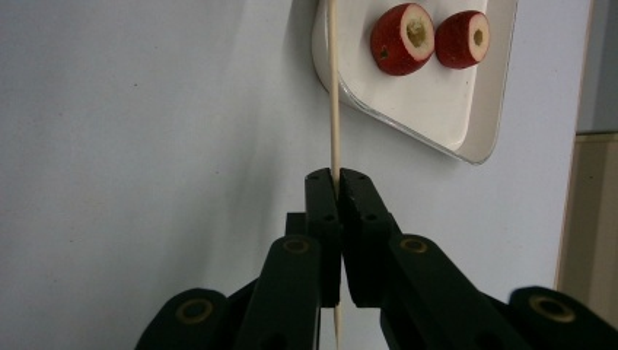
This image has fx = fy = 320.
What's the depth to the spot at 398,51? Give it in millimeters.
About 142 mm
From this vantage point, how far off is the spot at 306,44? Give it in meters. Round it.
About 0.13 m
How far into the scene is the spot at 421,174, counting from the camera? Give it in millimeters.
About 189 mm
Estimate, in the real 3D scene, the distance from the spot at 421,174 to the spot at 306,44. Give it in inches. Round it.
About 4 in
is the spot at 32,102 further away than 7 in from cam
Nope
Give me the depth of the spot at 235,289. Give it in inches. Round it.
About 5 in
